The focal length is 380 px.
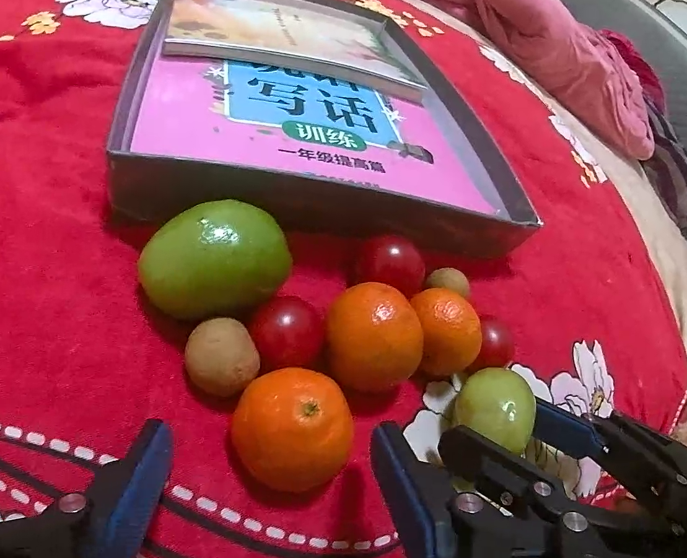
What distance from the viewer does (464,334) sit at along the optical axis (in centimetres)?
15.7

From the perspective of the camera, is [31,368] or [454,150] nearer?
[31,368]

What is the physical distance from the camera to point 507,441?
13.7 centimetres

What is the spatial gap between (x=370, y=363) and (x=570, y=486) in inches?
6.31

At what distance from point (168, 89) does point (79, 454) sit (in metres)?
0.20

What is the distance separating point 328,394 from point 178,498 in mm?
60

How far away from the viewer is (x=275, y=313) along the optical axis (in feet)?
0.44

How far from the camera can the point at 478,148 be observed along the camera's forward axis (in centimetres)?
25.7

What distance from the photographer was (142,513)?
0.07m

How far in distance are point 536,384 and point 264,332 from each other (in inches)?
6.06

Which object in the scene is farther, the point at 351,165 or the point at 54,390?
the point at 351,165

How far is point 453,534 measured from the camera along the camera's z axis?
0.07 meters

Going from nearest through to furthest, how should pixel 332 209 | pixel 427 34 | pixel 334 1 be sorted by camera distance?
pixel 332 209, pixel 334 1, pixel 427 34

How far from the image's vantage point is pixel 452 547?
0.06 meters

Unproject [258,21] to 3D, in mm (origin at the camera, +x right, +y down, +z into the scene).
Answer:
(-59, -219, 264)

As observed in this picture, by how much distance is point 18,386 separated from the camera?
0.292 feet

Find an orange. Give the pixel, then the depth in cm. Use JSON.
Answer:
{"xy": [293, 429], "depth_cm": 10.1}

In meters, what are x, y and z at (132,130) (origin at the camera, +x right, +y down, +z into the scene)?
(-0.097, -0.075, 0.153)

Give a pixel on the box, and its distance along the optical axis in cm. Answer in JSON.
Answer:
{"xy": [315, 207], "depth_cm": 15.7}
